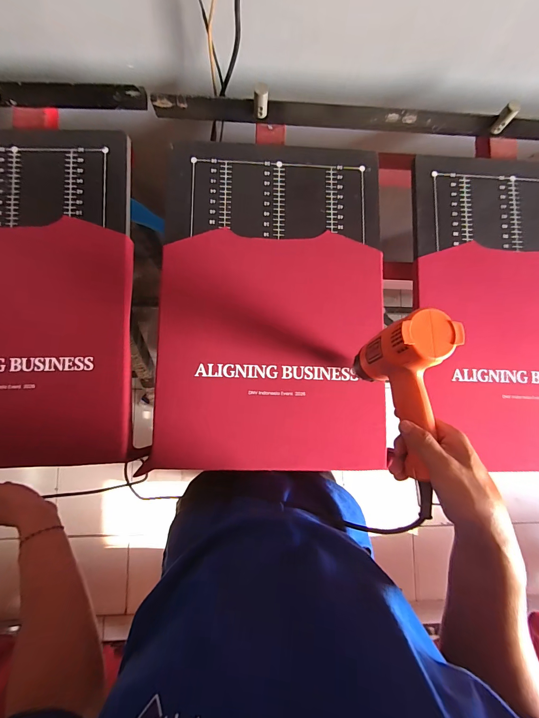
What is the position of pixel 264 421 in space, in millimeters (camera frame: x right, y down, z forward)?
(-9, 111, 554)

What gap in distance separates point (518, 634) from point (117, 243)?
744mm

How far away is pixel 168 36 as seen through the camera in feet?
1.86

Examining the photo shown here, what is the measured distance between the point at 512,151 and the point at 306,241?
48.9 cm

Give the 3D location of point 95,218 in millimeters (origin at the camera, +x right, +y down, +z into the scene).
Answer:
(-320, -257, 577)

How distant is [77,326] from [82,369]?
0.08 m

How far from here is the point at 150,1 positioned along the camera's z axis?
0.52 meters

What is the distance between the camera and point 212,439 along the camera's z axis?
55.0 centimetres

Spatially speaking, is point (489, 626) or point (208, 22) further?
point (208, 22)

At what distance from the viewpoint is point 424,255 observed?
59.9 cm

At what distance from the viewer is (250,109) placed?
0.59 metres

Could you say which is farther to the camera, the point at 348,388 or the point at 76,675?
the point at 348,388

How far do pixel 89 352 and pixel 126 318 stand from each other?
0.283 feet

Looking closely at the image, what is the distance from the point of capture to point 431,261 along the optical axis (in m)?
0.60

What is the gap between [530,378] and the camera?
0.59 m

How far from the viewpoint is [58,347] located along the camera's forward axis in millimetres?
548

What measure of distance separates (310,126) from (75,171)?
46.4 cm

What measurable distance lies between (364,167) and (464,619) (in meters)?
0.70

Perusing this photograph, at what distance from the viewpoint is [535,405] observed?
0.59 meters

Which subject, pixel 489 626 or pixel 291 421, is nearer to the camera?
pixel 489 626

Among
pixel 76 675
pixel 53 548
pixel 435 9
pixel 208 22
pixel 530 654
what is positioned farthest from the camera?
pixel 435 9

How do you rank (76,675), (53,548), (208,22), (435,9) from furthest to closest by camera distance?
1. (435,9)
2. (208,22)
3. (53,548)
4. (76,675)

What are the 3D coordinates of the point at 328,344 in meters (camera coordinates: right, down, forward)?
(0.111, -0.026, 0.592)
